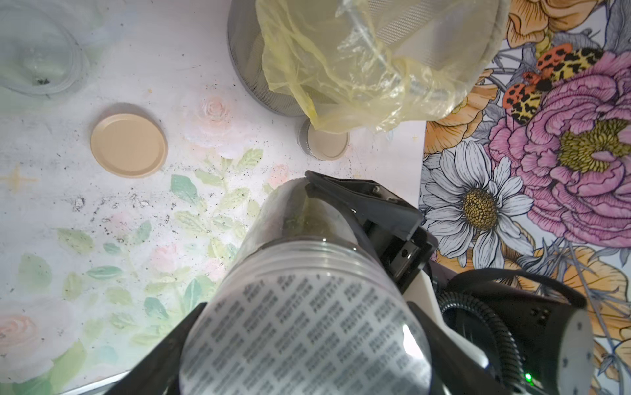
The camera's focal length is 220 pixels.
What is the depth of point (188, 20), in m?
0.32
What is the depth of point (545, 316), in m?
0.14
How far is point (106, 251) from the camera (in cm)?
30.5
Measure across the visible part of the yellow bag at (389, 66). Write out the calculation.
Real size ≈ 21.7 cm
Opposite edges: (262, 66), (484, 66)
Size in pixels = 484 - 262 = 222 px
